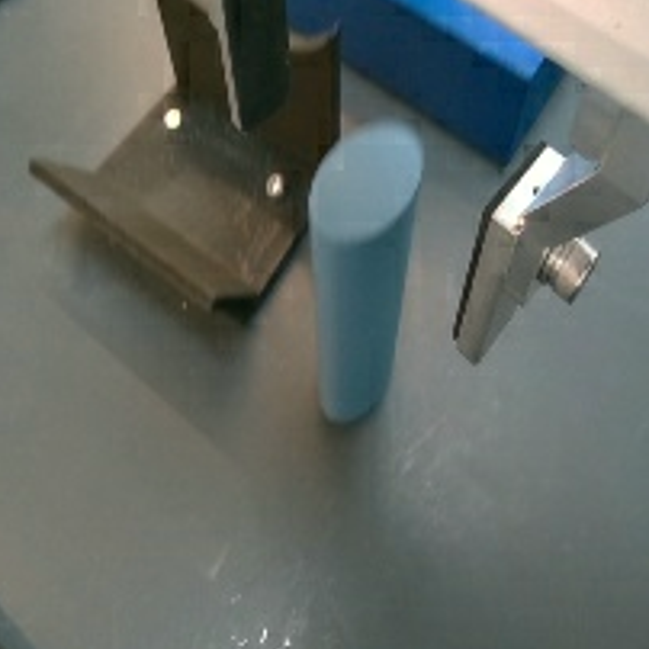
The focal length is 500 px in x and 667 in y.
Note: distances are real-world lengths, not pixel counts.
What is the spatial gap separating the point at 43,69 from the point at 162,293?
175 mm

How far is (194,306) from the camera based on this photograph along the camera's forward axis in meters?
0.26

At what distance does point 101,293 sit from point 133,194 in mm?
47

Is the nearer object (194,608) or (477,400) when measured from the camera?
(194,608)

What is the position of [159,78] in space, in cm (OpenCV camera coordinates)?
(-10.9, -12.2, 32.7)

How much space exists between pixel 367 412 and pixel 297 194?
0.333 feet

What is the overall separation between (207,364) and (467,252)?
14.2 cm

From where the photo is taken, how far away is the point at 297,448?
0.743 ft

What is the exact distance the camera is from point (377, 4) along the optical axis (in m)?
0.28

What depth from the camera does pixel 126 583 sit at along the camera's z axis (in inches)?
8.13

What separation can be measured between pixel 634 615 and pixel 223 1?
22.0 cm

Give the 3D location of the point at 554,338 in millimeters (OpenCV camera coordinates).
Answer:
(113, 5, 244)

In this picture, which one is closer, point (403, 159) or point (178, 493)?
point (403, 159)

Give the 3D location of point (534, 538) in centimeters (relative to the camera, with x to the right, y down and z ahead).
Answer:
(8.8, 6.7, 20.8)

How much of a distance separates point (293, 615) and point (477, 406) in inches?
4.15

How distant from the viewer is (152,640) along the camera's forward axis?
0.20 meters

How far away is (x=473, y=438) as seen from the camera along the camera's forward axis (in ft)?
0.74

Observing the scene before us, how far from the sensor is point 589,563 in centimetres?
20.3

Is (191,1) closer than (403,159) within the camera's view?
No

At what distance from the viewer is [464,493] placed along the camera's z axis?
0.709 feet

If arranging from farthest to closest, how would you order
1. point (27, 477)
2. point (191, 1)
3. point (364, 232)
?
point (191, 1), point (27, 477), point (364, 232)

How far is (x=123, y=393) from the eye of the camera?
239 mm

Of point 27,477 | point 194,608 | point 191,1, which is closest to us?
point 194,608
